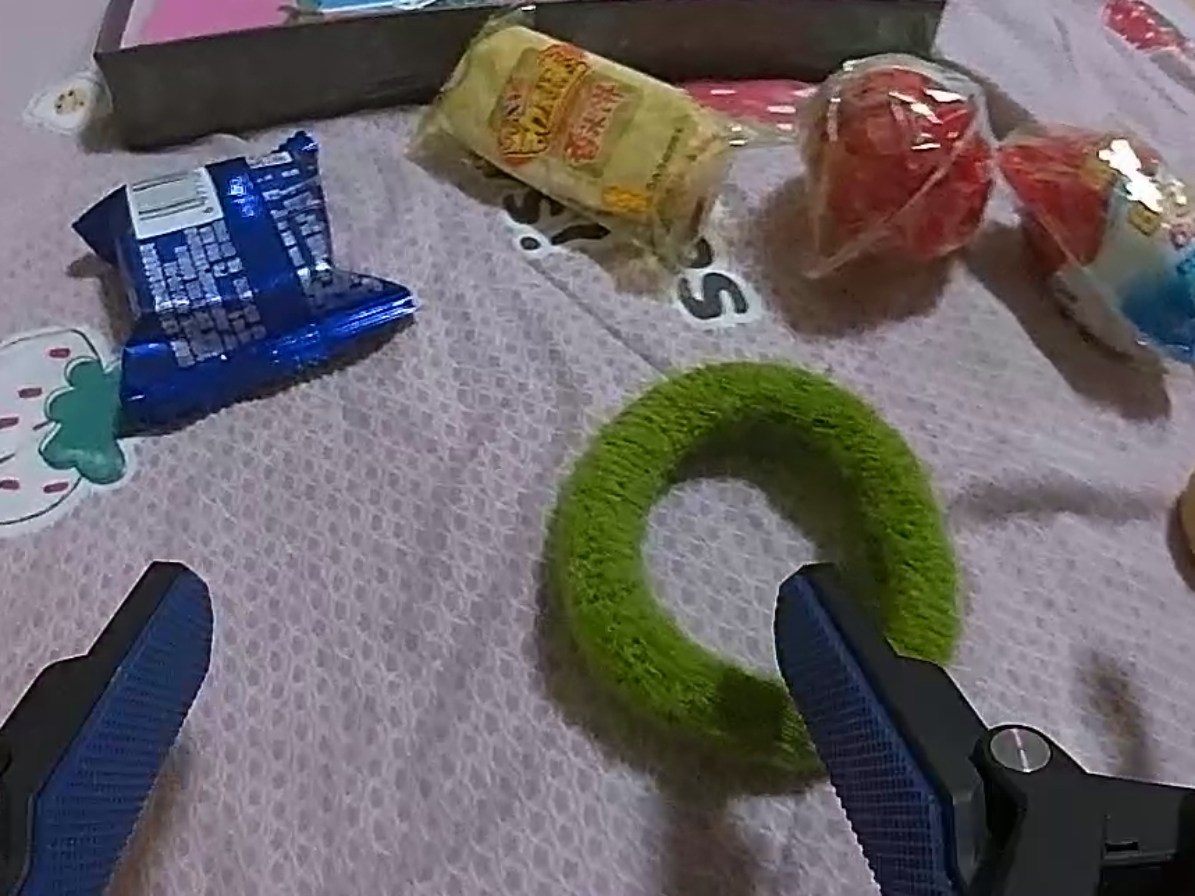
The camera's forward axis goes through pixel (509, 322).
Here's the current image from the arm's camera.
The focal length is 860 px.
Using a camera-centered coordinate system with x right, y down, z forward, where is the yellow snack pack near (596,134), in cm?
2.4, -5.4, 21.6
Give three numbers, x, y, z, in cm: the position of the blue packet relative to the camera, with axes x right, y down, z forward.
-5.8, -1.0, 18.3
